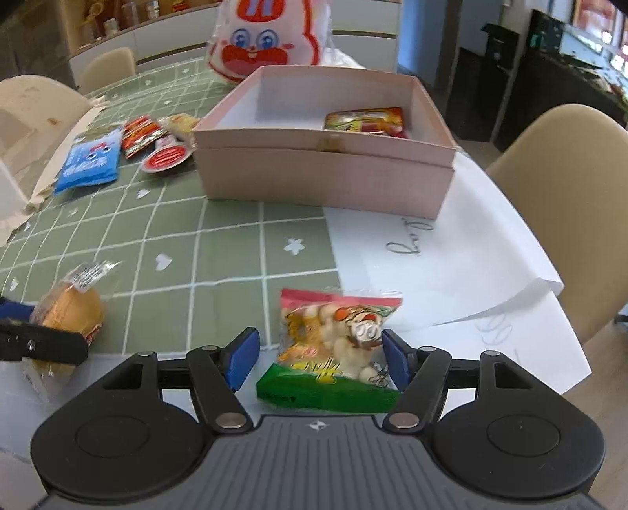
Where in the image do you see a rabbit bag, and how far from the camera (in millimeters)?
(267, 39), 342 millimeters

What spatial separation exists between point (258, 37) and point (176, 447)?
488mm

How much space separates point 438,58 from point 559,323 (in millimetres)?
3246

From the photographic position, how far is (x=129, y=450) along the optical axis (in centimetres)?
3.9

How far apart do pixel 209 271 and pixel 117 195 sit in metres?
0.167

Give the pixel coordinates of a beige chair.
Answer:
[569,196]

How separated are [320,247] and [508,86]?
232.8 cm

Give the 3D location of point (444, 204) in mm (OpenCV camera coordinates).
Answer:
(111, -52, 236)

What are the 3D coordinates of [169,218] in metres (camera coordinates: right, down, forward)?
(-0.125, -0.039, 0.224)

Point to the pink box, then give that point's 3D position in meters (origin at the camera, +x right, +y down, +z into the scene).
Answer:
(322,177), at (0.004, -0.064, 0.210)

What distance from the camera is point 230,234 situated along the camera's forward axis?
212mm

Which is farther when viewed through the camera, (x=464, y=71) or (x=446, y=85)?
(x=446, y=85)

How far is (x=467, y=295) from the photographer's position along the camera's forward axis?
0.592ft

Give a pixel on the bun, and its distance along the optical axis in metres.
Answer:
(73,314), 0.123 metres

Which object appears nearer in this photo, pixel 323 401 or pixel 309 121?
pixel 323 401

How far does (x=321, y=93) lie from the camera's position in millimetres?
325

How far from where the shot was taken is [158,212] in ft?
0.757

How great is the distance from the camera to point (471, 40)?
185.8 cm

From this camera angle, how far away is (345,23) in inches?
39.63

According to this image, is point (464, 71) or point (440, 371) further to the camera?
point (464, 71)

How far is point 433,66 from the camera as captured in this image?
243.8 cm
